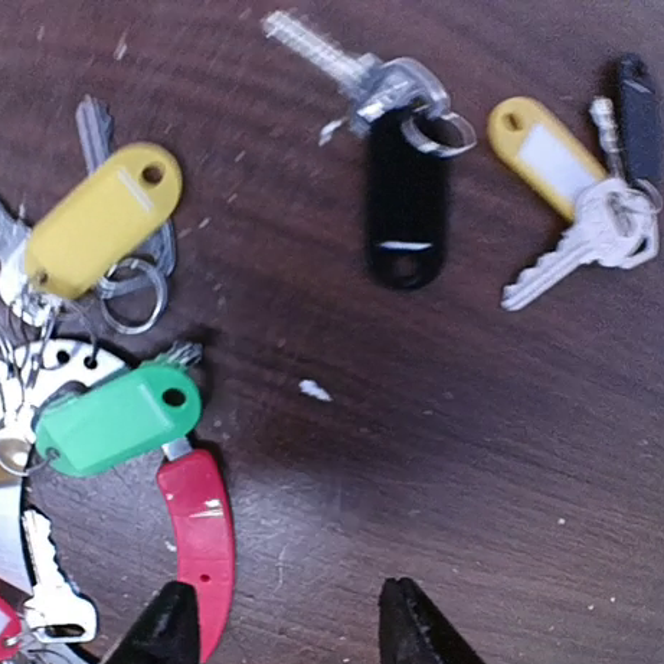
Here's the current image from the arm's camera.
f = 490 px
end effector line-up move for the yellow plate at (536, 144) ... Right: 7.1 centimetres and up: 9.1 centimetres
the silver key at (379, 87) alignment move from the tool axis ... Right: 2.4 centimetres and up: 10.3 centimetres
estimated depth of the silver key at (379, 87) ... 11.6 centimetres
the yellow plate at (536, 144) along-axis offset from the jaw tips ... 6.8 centimetres
